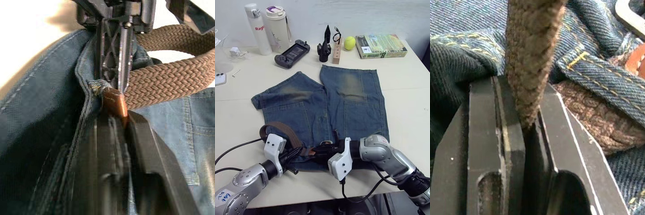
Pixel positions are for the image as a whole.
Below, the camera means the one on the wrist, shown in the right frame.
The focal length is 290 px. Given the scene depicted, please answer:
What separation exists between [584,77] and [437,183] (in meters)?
0.062

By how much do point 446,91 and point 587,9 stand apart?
7.7 cm

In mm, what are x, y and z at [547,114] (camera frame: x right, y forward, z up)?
(2, 69, -1)

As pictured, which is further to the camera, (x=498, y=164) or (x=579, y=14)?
(x=579, y=14)

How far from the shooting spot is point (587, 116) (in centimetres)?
9.5

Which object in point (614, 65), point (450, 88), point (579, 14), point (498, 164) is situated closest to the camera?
point (498, 164)

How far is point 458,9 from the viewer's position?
0.109m

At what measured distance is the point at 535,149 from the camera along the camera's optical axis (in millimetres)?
65

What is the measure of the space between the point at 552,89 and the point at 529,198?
28mm

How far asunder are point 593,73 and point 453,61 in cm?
4.8

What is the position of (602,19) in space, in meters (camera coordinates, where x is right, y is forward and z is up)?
(0.028, 0.126, 0.038)

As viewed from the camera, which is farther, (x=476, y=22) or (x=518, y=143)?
(x=476, y=22)

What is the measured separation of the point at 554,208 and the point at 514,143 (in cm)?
1.6

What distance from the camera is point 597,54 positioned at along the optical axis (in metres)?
0.123

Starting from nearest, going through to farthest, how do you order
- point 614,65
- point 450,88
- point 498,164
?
point 498,164, point 450,88, point 614,65

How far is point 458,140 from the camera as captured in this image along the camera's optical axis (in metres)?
0.064

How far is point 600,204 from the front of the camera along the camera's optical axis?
59 millimetres

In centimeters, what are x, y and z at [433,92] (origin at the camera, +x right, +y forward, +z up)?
(-3.0, 7.7, 0.4)

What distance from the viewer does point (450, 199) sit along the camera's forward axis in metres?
0.054

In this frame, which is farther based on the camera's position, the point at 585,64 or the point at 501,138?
the point at 585,64

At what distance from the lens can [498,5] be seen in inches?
4.73

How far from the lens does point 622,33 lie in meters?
0.134
